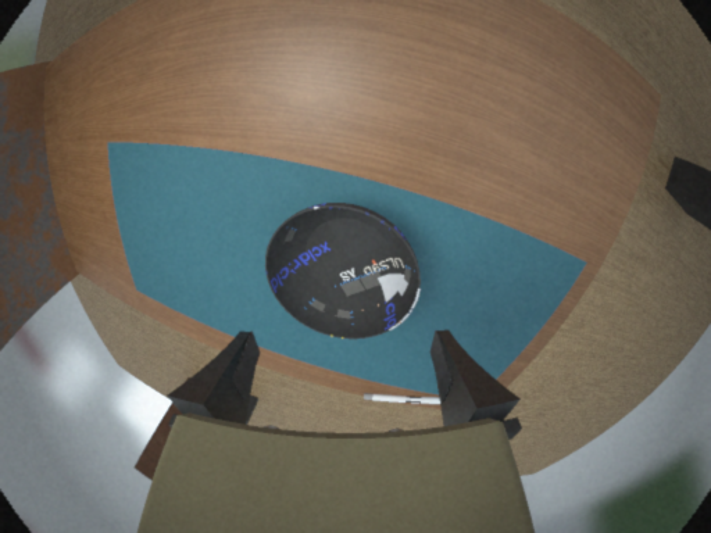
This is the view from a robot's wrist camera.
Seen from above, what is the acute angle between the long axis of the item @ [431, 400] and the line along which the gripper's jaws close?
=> 2 degrees.
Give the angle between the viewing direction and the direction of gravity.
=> 33 degrees.
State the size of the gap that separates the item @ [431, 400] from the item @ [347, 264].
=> 16.8 centimetres.
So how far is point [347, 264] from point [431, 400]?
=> 25.0 centimetres.
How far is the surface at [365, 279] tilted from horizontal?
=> 0 degrees.
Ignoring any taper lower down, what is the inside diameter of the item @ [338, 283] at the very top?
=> 12.5 centimetres.
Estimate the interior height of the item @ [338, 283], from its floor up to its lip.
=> 3.8 centimetres.
